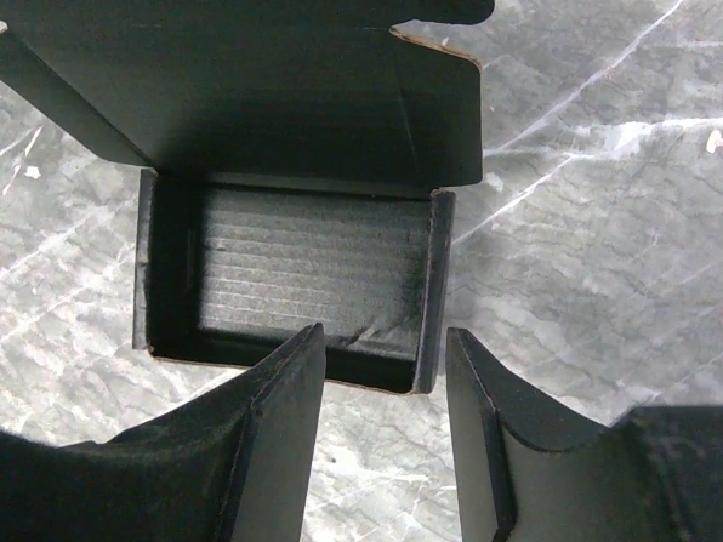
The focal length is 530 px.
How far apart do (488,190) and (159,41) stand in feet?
0.44

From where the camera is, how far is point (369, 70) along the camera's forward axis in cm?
13.9

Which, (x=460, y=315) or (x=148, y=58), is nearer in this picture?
(x=148, y=58)

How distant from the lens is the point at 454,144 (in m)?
0.16

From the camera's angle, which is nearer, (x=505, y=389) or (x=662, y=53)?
(x=505, y=389)

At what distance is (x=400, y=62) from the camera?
13.3 centimetres

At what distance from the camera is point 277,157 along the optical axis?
0.658 feet

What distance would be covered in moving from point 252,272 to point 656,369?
0.18 m

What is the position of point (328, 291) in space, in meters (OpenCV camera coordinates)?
(-0.015, 0.009, 0.242)

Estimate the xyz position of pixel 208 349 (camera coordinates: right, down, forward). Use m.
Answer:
(-0.070, 0.036, 0.250)

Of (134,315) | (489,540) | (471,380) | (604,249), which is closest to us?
(489,540)

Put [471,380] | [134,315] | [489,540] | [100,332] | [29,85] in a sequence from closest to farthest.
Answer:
[489,540], [471,380], [29,85], [134,315], [100,332]

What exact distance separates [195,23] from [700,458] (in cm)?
14.1

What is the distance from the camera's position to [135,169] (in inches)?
10.47

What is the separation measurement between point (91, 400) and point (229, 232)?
11.8 cm

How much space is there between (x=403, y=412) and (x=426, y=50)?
0.525 feet

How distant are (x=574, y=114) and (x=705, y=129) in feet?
0.17

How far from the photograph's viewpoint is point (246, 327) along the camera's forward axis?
0.832 feet

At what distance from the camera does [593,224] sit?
0.682 ft

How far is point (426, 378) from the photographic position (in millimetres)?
214

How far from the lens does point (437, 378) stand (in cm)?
23.0

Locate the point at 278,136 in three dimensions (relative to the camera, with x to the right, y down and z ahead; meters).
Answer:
(-0.028, -0.046, 0.184)

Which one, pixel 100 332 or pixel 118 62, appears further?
pixel 100 332
